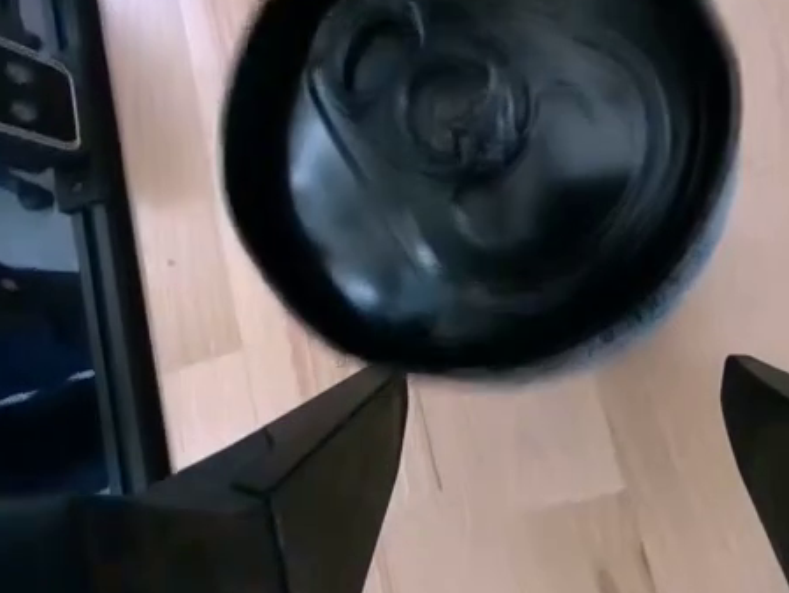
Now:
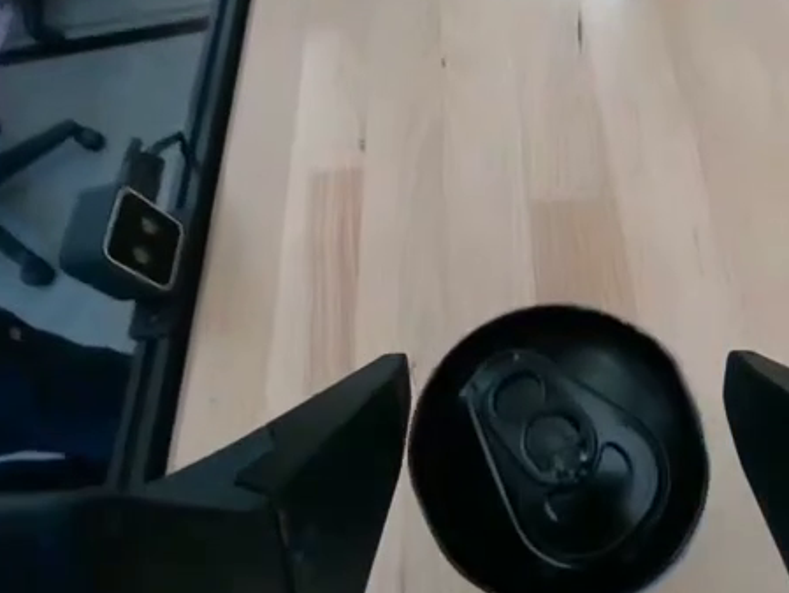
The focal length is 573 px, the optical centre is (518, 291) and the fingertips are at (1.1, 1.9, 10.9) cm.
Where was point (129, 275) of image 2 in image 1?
[16, 138]
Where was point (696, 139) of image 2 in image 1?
out of view
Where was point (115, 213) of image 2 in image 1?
out of view
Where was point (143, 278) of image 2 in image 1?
[38, 138]
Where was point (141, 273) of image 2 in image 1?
[33, 131]
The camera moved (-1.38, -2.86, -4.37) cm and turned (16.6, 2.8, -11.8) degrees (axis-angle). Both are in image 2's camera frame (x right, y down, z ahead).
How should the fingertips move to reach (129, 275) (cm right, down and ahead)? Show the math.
In image 1: (16, 138)
Lens distortion: small
With the camera's turn undone = (16, 138) rotated by (-16.6, -2.8, 11.8) degrees = (22, 204)
Parallax in x = 22 - 129 = -107 px
Pixels from centre = 22 - 518 = -496 px
Depth = (focal length * move right - pixels from centre * move ahead) / parallax = (573 * (-1.38) - (-496) * (-4.37)) / (-107) = (-790.74 - 2167.52) / (-107) = -2958.26 / (-107) = 27.6 cm
Right of the camera: about -19.0 cm
Down from the camera: about -0.8 cm
From the fingertips = (right, down, depth) - fingertips = (-19.0, -0.8, 27.6) - (1.1, 1.9, 10.9) = (-20.1, -2.7, 16.7) cm
Between the fingers? no
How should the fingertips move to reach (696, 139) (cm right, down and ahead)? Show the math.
In image 1: out of view, so can't triangulate
Estimated depth: about 31.1 cm
Right of the camera = (x - centre x) * depth / focal length = (696 - 518) * 31.1 / 573 = 9.7 cm
Down from the camera = (y - centre y) * depth / focal length = (139 - 291) * 31.1 / 573 = -8.2 cm
From the fingertips = (right, down, depth) - fingertips = (9.7, -8.2, 31.1) - (1.1, 1.9, 10.9) = (8.6, -10.1, 20.2) cm
Between the fingers? no
